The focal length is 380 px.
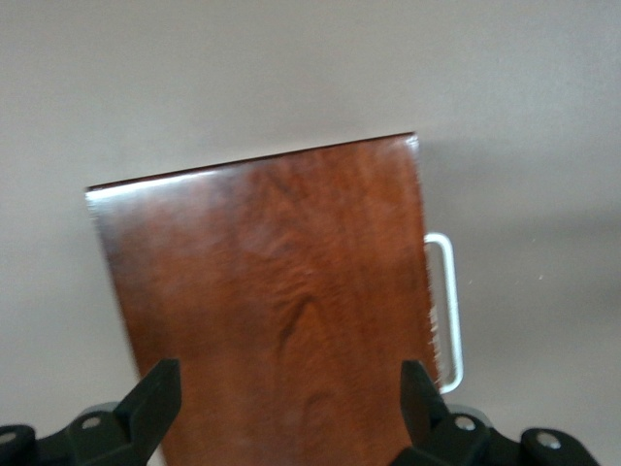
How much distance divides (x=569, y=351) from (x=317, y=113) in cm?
49.1

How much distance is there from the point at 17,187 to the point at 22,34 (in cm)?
19.4

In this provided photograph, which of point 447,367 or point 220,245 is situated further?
point 447,367

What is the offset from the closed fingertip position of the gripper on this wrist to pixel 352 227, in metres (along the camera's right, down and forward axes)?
(0.041, -0.070, 0.130)

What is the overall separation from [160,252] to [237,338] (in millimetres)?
94

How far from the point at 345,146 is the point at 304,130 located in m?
0.21

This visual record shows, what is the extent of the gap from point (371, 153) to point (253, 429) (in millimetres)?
256

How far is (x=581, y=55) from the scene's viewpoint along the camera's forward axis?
1.517 ft

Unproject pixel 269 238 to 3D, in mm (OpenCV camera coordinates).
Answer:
(-35, 1, 296)

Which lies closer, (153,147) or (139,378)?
(139,378)

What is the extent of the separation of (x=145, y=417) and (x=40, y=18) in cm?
55.2

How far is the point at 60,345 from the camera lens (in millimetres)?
551

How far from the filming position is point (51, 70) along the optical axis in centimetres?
47.5

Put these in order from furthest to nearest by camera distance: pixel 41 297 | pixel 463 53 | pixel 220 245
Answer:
pixel 41 297 → pixel 463 53 → pixel 220 245

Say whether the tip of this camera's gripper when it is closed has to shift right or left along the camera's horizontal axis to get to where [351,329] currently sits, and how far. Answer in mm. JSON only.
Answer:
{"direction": "right", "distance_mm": 42}

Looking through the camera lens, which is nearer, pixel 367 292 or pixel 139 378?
pixel 367 292

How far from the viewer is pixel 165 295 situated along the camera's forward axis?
30.7 centimetres

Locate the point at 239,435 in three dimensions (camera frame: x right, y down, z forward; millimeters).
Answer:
(-66, 176, 331)

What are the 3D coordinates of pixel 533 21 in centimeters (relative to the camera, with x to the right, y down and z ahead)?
(26.8, -26.3, 45.6)

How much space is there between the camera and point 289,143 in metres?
0.49

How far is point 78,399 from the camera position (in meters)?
0.57

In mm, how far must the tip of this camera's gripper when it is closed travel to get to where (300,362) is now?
159

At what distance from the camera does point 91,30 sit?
464mm

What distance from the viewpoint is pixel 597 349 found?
0.54 m

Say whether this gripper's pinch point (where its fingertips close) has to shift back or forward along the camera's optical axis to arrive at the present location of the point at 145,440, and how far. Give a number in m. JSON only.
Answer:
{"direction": "back", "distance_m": 0.042}

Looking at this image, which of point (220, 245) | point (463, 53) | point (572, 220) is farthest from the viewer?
point (572, 220)

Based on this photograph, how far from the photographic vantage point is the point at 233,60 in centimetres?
46.8
